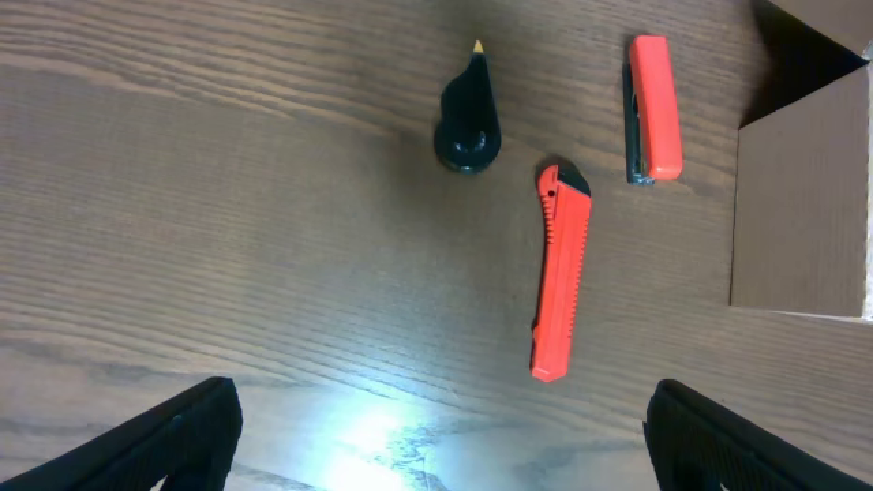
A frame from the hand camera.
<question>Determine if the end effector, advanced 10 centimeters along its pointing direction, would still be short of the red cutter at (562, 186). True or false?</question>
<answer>true</answer>
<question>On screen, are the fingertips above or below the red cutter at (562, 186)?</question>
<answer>below</answer>
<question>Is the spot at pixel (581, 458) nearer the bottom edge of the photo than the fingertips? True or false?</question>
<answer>true</answer>
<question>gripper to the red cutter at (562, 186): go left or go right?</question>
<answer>right</answer>
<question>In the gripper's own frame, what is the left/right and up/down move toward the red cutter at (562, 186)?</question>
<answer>right 8.5 centimeters; down 2.5 centimeters</answer>
